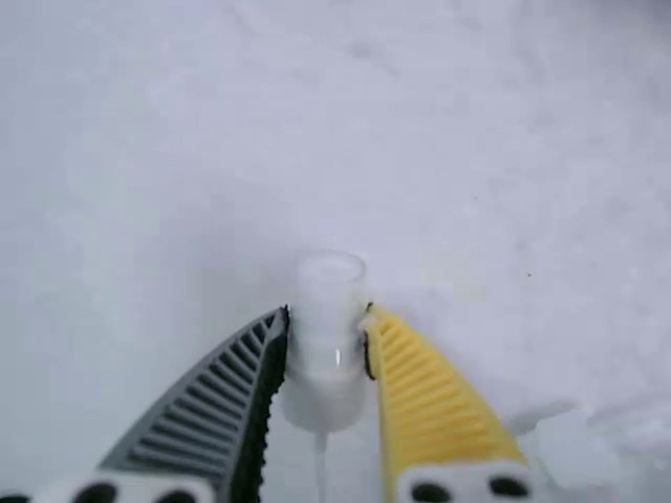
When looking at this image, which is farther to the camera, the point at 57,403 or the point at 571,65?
the point at 57,403

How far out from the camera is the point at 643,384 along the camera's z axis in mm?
147

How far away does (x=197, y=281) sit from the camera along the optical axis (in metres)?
0.179

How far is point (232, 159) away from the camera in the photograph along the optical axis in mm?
156

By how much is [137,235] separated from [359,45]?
0.347ft

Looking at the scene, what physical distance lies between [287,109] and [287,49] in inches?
0.66

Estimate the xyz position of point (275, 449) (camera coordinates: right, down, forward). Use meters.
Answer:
(-0.026, 0.082, 0.198)

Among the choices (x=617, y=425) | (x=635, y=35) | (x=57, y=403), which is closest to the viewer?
(x=635, y=35)

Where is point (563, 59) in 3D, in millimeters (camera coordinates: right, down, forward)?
(58, -49, 121)

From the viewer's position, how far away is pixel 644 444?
0.504 feet

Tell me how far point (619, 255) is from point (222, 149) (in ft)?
0.408

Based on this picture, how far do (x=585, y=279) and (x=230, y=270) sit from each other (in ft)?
0.384

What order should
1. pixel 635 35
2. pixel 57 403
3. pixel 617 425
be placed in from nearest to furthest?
pixel 635 35 → pixel 617 425 → pixel 57 403

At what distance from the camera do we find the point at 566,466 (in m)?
0.164

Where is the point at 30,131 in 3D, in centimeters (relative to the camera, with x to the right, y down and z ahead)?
(-11.1, -4.4, 17.2)

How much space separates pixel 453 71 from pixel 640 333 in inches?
3.73

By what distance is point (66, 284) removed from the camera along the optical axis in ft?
0.646

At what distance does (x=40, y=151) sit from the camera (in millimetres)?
175

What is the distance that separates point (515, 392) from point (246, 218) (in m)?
0.108

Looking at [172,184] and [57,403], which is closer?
[172,184]

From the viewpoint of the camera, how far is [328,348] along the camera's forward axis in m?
0.129

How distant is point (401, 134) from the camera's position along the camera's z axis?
139mm

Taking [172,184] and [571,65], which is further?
[172,184]
